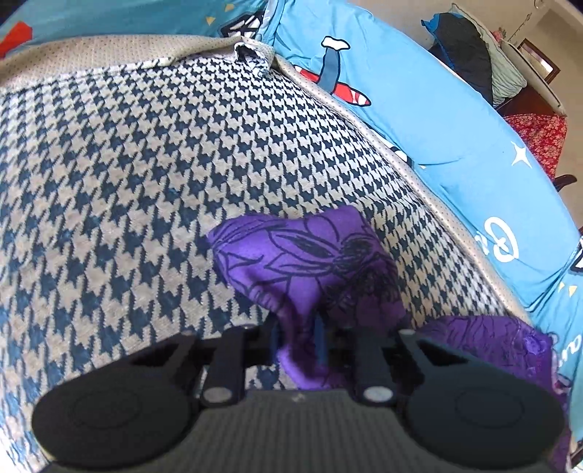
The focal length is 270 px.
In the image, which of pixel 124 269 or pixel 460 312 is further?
pixel 460 312

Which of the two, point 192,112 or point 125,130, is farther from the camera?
point 192,112

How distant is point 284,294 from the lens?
0.491 feet

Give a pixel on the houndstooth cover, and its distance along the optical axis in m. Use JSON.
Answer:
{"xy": [126, 189], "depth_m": 0.168}

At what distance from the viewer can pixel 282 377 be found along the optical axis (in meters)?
0.159

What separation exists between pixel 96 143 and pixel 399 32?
17.57 inches

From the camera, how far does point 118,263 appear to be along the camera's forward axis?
0.472 feet

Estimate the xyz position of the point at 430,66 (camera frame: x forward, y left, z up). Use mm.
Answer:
(301, -198, 278)

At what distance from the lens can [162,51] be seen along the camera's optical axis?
253mm

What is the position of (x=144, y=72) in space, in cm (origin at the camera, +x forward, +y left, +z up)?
(23.3, 18.3, 21.3)

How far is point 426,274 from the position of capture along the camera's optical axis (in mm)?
271

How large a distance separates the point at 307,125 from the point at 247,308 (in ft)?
0.795

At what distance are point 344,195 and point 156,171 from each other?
18.0 centimetres

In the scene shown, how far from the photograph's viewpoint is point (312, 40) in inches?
14.34

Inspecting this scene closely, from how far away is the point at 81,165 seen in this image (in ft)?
0.504

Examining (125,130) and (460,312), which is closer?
(125,130)

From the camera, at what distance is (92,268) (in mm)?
133

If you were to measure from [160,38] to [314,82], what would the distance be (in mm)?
260
